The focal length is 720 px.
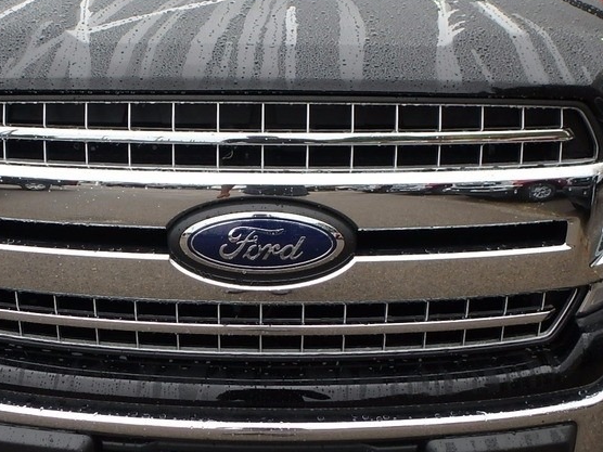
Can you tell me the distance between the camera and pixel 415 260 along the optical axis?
1358mm

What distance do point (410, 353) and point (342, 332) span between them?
0.16 m

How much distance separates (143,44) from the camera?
1.31m

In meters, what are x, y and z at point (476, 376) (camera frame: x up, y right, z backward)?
(-0.29, 0.34, -1.46)

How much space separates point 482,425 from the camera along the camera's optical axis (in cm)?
141

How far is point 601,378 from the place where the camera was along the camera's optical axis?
4.92 feet

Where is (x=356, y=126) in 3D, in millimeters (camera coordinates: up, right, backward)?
(180, 97, -1301)

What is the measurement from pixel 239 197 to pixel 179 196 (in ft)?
0.35

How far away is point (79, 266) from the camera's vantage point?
1330mm

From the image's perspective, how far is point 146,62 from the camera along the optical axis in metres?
1.27

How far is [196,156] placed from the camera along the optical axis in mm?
1288

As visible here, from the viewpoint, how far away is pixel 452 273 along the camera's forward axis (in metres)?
1.38

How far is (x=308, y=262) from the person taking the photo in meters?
1.31

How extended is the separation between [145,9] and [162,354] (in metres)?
0.72

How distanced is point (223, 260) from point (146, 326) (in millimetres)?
226

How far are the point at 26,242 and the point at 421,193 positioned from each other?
74 centimetres

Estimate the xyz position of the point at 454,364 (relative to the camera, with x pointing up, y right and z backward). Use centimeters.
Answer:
(-28, 30, -149)

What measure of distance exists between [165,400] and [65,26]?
0.76 meters
